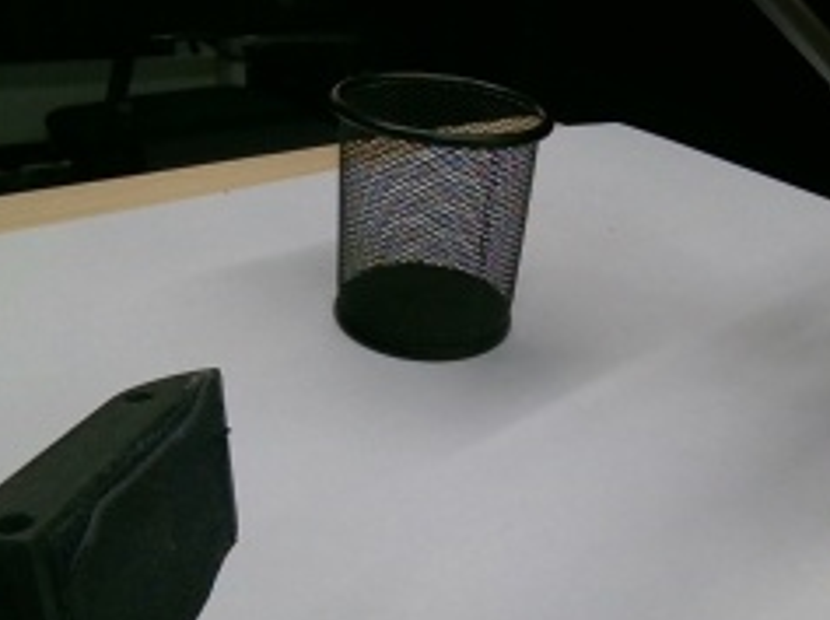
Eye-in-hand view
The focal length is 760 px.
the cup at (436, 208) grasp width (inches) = 3.1
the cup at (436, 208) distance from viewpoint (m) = 0.294
